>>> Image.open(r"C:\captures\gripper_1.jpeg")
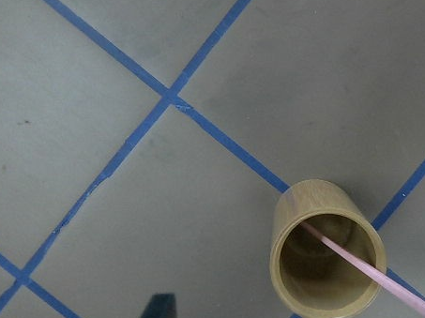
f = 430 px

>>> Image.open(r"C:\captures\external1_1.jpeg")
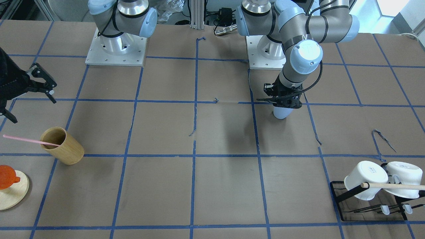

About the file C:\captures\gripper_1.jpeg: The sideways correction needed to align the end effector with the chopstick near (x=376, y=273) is 0.058 metres to the right.
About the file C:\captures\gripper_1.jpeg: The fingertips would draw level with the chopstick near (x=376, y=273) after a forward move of 0.135 metres.
